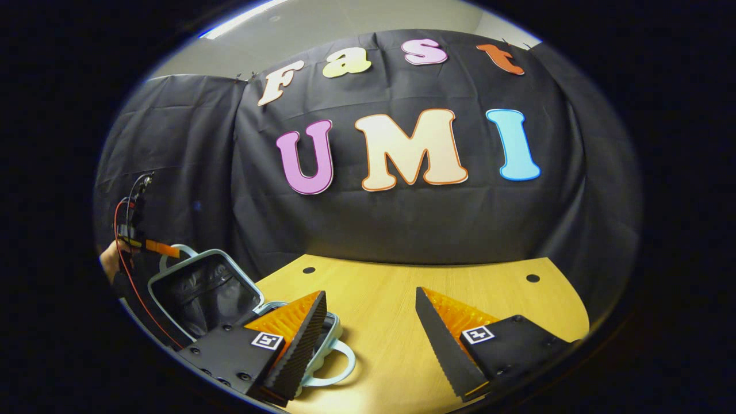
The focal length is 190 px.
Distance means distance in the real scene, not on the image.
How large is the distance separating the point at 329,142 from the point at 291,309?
24.64 inches

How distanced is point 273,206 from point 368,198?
44.2cm

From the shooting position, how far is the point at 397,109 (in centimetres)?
53.5

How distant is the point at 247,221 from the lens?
0.80 metres

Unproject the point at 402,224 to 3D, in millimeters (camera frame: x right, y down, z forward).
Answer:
(117, 49, 612)

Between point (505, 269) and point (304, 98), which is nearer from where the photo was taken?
point (505, 269)

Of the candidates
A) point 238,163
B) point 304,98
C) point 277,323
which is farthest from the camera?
point 238,163

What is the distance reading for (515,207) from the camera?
483 millimetres

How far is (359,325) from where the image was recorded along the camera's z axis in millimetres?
371

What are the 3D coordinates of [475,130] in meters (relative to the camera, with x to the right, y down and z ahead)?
(0.362, -0.311, 0.484)

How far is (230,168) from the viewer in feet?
2.51

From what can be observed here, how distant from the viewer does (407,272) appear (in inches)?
23.62

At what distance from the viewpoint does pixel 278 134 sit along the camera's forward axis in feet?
2.16

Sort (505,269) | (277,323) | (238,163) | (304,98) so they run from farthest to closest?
(238,163) → (304,98) → (505,269) → (277,323)

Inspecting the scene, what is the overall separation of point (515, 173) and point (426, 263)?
1.603 feet

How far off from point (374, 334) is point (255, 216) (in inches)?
30.86

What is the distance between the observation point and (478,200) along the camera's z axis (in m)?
0.52

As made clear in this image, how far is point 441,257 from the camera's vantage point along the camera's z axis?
1.972ft

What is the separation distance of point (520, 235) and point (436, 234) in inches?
13.23

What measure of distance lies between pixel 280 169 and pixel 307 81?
0.50 meters

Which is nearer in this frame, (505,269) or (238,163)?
(505,269)

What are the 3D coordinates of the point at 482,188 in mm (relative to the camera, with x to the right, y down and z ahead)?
(372, -86, 511)

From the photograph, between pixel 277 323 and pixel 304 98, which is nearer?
pixel 277 323
